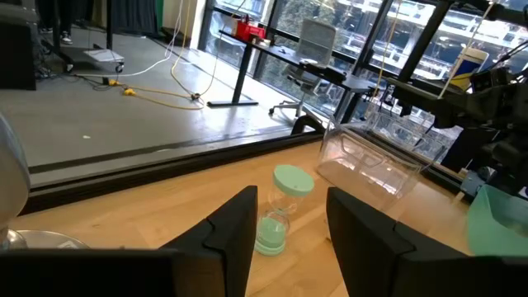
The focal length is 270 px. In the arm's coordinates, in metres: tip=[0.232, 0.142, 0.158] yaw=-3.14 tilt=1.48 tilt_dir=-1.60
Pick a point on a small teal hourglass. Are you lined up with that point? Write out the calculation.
Small teal hourglass: at (280, 210)
Going straight down, the gripper lands: below the picture
Error right in the picture ≈ 0.041 m
Error up in the picture ≈ 0.141 m
Picture right, in the arm's axes = (cos(yaw), sin(yaw)) = (cos(-3.14), sin(-3.14)) = (-1.000, -0.002)
Picture up, in the arm's axes = (-sin(yaw), cos(yaw)) = (0.002, -1.000)
Move = error right * picture right + error up * picture up = 0.041 * (-1.000, -0.002) + 0.141 * (0.002, -1.000) = (-0.041, -0.141) m
New position = tip + move = (0.232, 0.142) + (-0.041, -0.141) = (0.191, 0.001) m
Distance to move = sqrt((-0.041)^2 + (-0.141)^2) = 0.147 m
Lined up (within 0.02 m)? 0.147 >= 0.02, so no
